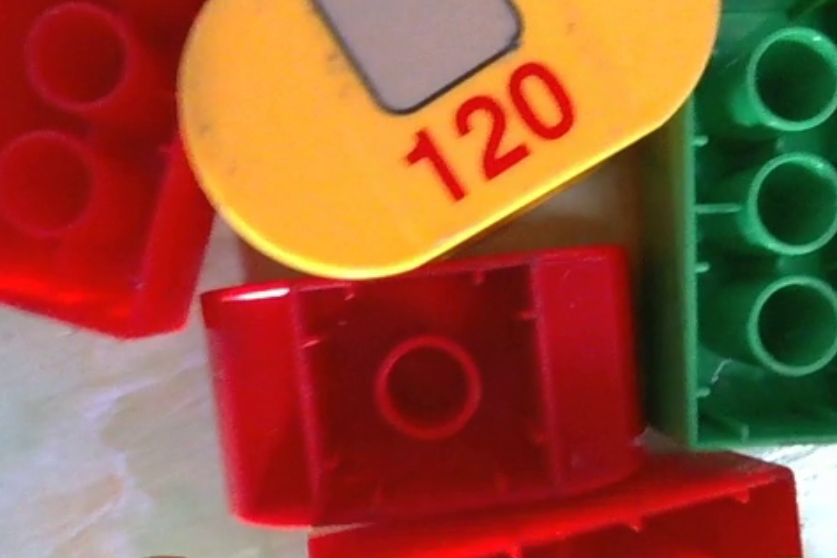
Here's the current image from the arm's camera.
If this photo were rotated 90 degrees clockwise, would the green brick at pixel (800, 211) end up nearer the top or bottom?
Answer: bottom
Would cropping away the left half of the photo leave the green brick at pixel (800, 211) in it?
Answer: yes
